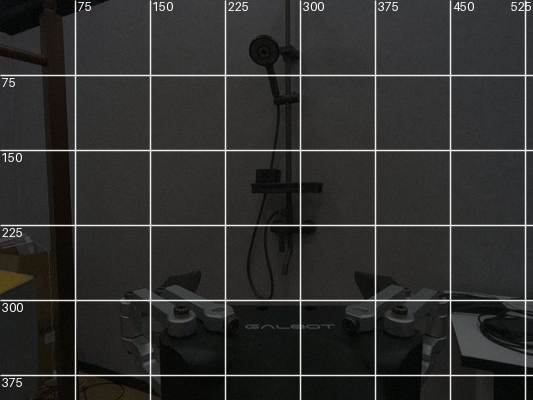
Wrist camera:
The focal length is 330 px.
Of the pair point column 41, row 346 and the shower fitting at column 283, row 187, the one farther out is point column 41, row 346.
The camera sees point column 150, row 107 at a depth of 1.70 metres.
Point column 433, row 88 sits 1.15 metres from the camera.
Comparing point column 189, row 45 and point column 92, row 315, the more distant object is point column 92, row 315.
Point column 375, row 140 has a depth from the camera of 1.24 metres.
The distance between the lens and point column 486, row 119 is 1.09 metres.
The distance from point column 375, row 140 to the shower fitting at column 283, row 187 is 0.39 metres.
